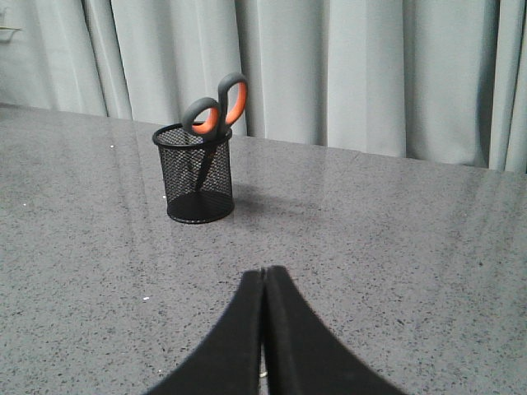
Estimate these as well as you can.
(1) How long is the scissors at (215, 127) please? [inches]
Solution: ~2.9 inches
(2) How far away from the viewer does the scissors at (215, 127) sit? [inches]
Solution: ~15.9 inches
